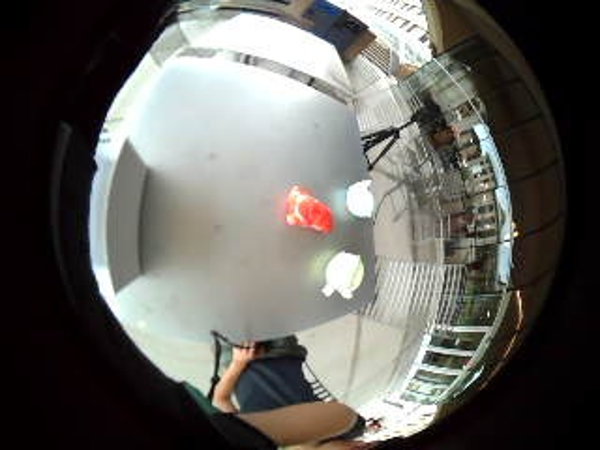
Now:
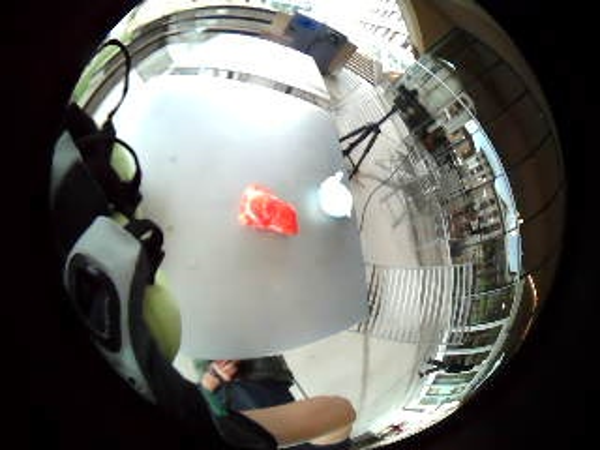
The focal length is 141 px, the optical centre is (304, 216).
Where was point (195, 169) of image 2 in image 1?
[242, 169]
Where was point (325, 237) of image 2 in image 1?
[347, 233]
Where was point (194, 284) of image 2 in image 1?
[246, 277]
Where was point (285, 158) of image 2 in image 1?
[319, 160]
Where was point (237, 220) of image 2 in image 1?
[285, 220]
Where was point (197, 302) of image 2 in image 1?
[248, 293]
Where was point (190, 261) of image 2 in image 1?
[242, 258]
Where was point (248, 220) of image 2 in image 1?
[296, 221]
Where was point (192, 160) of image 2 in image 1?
[237, 158]
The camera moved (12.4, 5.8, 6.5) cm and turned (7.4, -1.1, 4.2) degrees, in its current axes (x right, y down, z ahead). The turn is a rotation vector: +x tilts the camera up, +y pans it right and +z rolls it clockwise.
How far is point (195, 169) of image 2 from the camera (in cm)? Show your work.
Same point in image 1: (242, 169)
Lens distortion: too large to triangulate
Depth ≈ 31.5 cm
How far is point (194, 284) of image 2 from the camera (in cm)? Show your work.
Same point in image 1: (246, 277)
Lens distortion: too large to triangulate
Depth ≈ 25.6 cm
